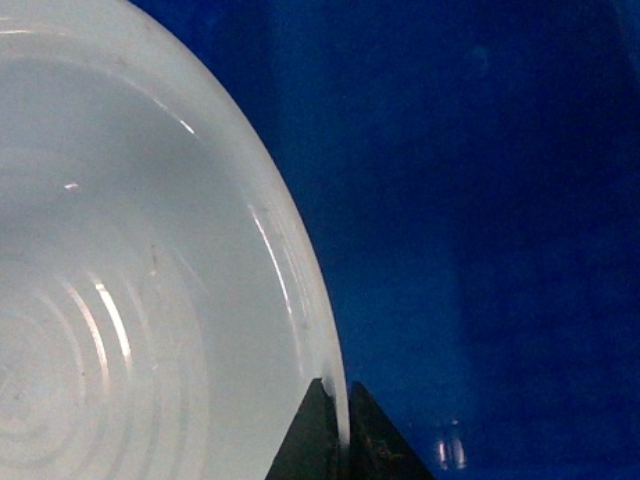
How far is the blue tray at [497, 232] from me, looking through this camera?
Approx. 31.4 centimeters.
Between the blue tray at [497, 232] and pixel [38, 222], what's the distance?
Approx. 25.0 centimeters.
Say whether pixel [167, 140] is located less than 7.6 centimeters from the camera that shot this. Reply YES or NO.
NO.
